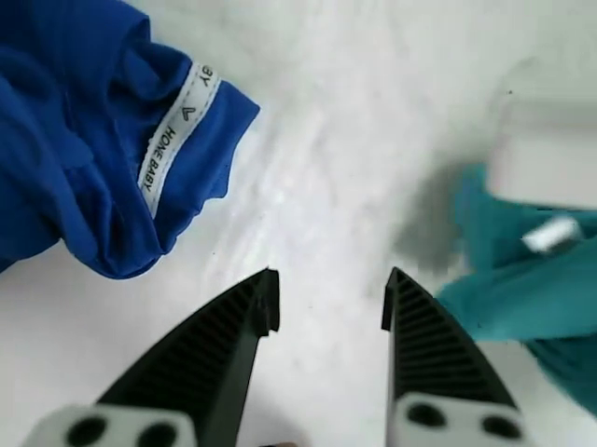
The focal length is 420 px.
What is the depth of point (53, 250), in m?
0.19
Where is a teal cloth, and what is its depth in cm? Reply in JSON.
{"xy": [535, 300], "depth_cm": 13.3}
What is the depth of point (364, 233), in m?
0.19
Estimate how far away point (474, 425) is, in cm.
7.2
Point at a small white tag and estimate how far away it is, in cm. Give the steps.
Pixel: (193, 101)
Endpoints: (156, 129), (183, 143)
Size in pixels = √((183 - 156)² + (143 - 129)²) = 30 px
Real size ≈ 1.0 cm
Distance from the camera = focal length × real size / size in pixels = 420 × 1.0 / 30 = 14.0 cm
